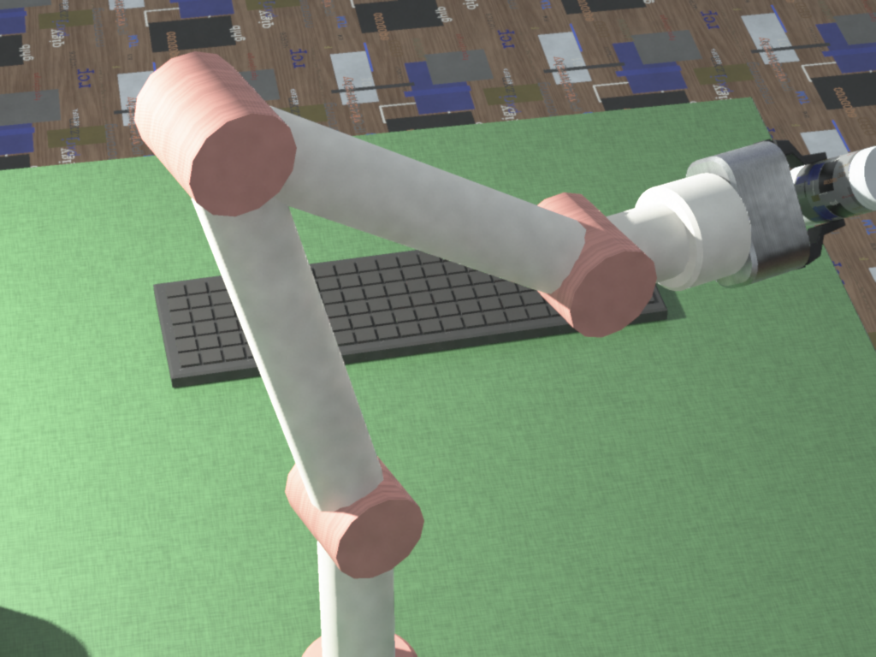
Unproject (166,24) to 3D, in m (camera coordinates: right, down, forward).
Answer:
(-0.470, -0.527, 4.058)

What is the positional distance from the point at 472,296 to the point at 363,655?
0.485 meters

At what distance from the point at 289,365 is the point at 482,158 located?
0.821 m

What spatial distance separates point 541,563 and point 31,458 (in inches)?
16.93

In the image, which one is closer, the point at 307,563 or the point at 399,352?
the point at 307,563

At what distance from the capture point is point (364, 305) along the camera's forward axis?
6.686 feet

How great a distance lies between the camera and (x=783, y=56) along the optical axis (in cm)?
397.8

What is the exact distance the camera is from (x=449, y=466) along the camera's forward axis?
190.5 centimetres

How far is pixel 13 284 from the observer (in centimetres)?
208.8

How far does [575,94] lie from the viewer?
389.1 centimetres

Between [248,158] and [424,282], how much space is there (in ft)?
2.472

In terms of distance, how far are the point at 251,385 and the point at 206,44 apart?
2.107m

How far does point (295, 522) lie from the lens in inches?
73.04

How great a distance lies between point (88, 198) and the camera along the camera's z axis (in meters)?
2.187

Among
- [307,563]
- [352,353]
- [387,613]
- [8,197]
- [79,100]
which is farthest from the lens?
[79,100]

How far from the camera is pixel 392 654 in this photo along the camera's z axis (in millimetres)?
1668

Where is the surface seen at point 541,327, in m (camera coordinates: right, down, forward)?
(0.089, -0.001, 2.023)

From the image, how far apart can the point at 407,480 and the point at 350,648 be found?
10.78 inches

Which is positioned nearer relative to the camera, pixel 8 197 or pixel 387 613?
pixel 387 613

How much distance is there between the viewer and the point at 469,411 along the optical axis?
195.6 cm

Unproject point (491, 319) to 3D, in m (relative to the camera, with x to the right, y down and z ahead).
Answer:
(0.046, -0.008, 2.023)

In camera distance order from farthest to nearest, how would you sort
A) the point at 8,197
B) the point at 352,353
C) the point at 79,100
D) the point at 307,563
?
the point at 79,100 → the point at 8,197 → the point at 352,353 → the point at 307,563

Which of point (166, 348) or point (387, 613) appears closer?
point (387, 613)
